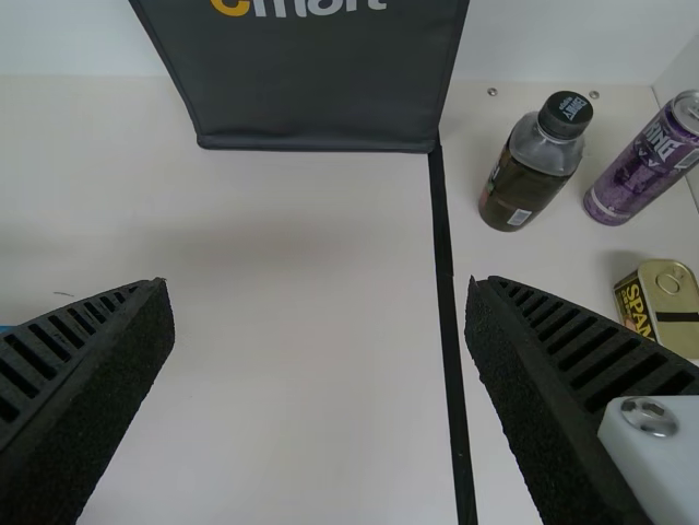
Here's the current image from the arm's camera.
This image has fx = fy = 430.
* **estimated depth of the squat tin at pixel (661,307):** 0.412 metres
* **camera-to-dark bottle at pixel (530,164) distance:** 0.392 metres
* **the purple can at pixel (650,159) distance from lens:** 0.407 metres
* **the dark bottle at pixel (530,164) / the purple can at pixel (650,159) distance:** 0.124 metres
